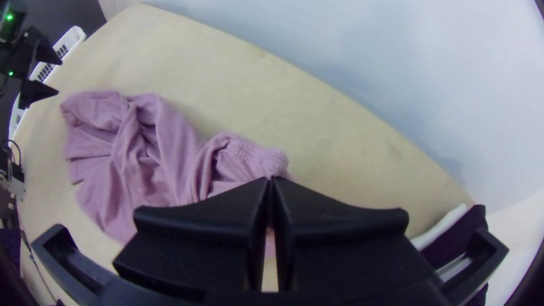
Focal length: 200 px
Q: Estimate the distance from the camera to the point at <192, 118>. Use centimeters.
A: 28cm
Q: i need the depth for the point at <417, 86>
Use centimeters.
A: 27cm
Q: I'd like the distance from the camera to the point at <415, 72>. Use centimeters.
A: 26cm
